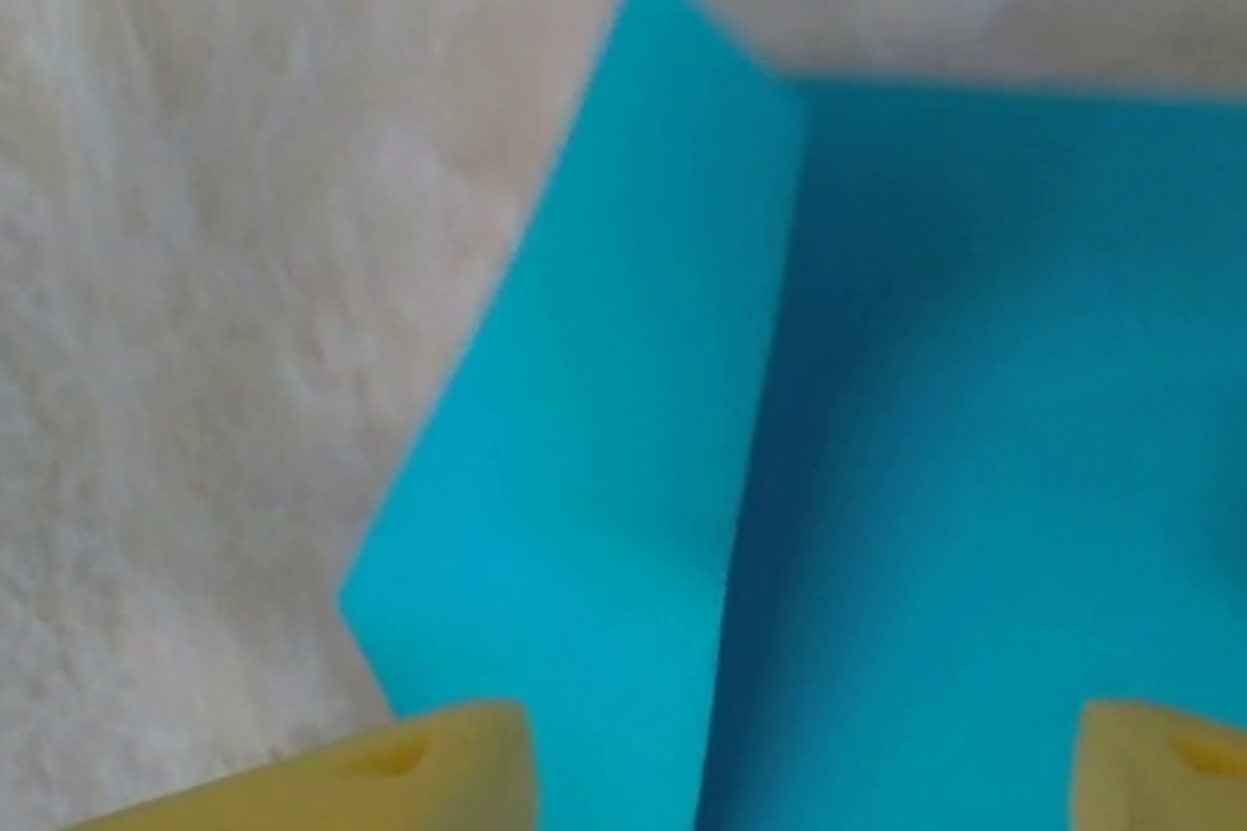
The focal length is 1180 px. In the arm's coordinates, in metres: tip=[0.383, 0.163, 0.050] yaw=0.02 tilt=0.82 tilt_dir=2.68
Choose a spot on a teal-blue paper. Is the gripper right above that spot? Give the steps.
Teal-blue paper: pixel (922, 381)
Where the gripper would land: (1065, 623)
Error right in the image ≈ -0.018 m
Error up in the image ≈ 0.024 m
Image right, in the arm's axes = (cos(yaw), sin(yaw)) = (cos(0.02), sin(0.02)) = (1.000, 0.020)
Image up, in the arm's axes = (-sin(yaw), cos(yaw)) = (-0.020, 1.000)
Move = error right × image right + error up × image up = -0.018 × (1.000, 0.020) + 0.024 × (-0.020, 1.000) = (-0.018, 0.024) m
New position = tip + move = (0.383, 0.163) + (-0.018, 0.024) = (0.365, 0.187) m
Length of the move = √((-0.018)² + 0.024²) = 0.030 m
Lined up (within 0.02 m)? 0.030 ≥ 0.02, so no
